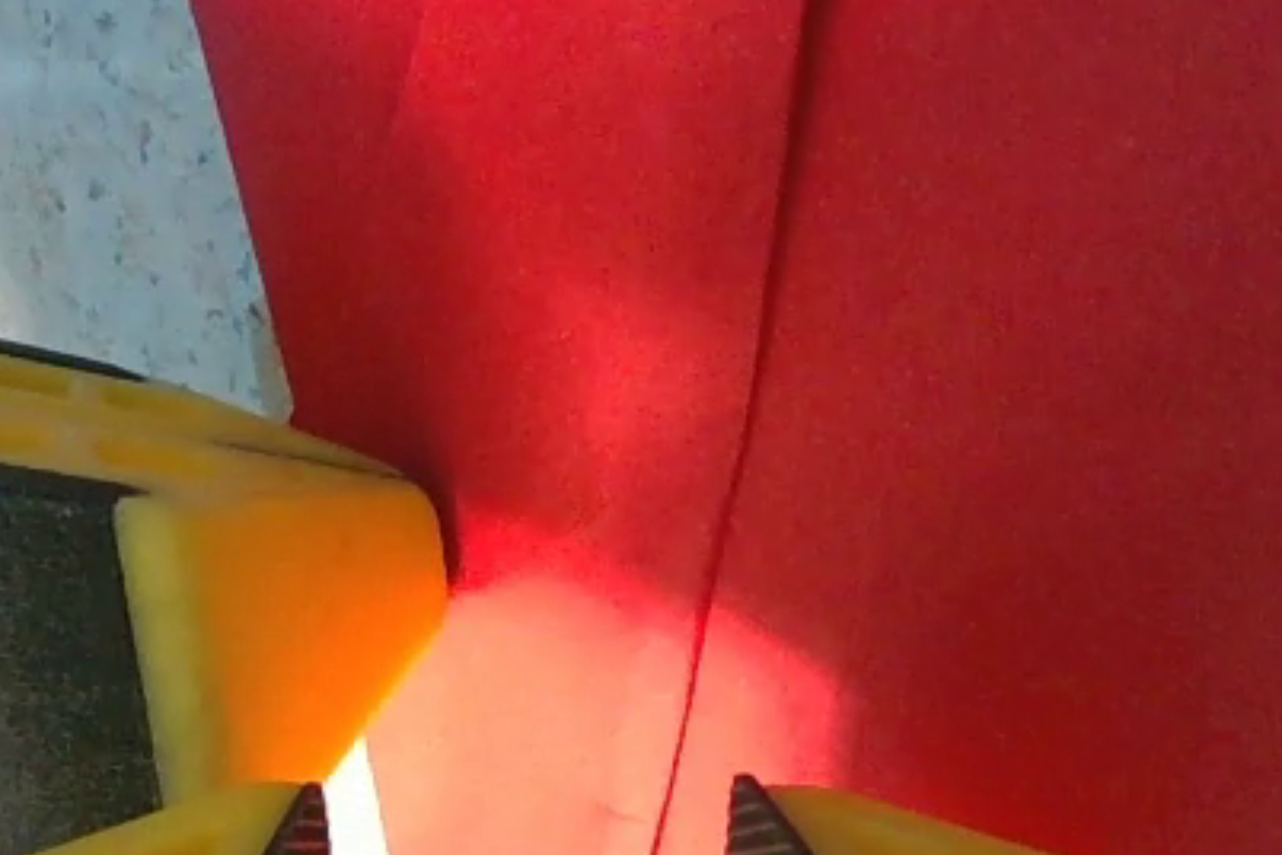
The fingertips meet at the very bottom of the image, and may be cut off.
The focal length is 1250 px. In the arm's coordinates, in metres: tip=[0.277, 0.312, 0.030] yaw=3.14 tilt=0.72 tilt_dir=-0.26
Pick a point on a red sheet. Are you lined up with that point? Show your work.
Red sheet: pixel (1028, 598)
Where the gripper would land if lowered straight down: (693, 718)
Error right in the picture ~ 0.027 m
Error up in the picture ~ 0.020 m
Picture right, in the arm's axes = (cos(yaw), sin(yaw)) = (cos(3.14), sin(3.14)) = (-1.000, 0.002)
Picture up, in the arm's axes = (-sin(yaw), cos(yaw)) = (-0.002, -1.000)
Move = error right * picture right + error up * picture up = 0.027 * (-1.000, 0.002) + 0.020 * (-0.002, -1.000) = (-0.027, -0.020) m
New position = tip + move = (0.277, 0.312) + (-0.027, -0.020) = (0.250, 0.292) m
Distance to move = sqrt((-0.027)**2 + (-0.020)**2) = 0.034 m
Lined up (within 0.02 m)? 0.034 >= 0.02, so no
